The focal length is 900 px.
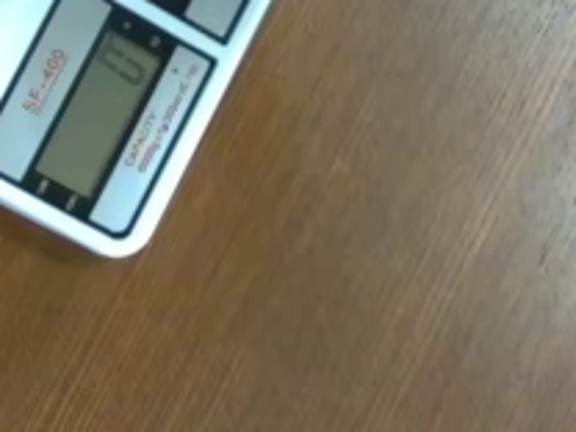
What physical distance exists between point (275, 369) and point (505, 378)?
8.2 cm

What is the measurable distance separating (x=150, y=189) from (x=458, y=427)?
0.14 m

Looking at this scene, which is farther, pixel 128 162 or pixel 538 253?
pixel 538 253

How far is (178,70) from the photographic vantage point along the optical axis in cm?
29.5

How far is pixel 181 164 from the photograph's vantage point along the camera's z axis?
0.29 meters

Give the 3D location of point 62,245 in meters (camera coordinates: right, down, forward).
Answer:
(-0.076, 0.010, 0.295)

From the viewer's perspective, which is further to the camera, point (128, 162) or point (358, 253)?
point (358, 253)

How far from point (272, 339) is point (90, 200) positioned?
79 millimetres

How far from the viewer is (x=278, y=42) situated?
1.058 ft

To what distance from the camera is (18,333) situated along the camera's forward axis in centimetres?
28.7

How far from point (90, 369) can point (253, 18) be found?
0.423ft

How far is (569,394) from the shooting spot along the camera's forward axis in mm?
336

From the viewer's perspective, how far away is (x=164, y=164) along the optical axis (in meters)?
0.29

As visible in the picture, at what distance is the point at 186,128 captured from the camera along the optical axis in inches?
11.59

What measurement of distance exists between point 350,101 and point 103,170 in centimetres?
9.4

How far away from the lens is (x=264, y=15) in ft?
1.06

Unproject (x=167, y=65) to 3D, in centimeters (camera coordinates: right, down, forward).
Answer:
(-4.0, -4.9, 29.4)

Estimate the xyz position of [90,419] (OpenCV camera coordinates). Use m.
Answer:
(-0.066, 0.068, 0.291)

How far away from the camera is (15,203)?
0.896 ft

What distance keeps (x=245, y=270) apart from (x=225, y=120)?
0.170 feet
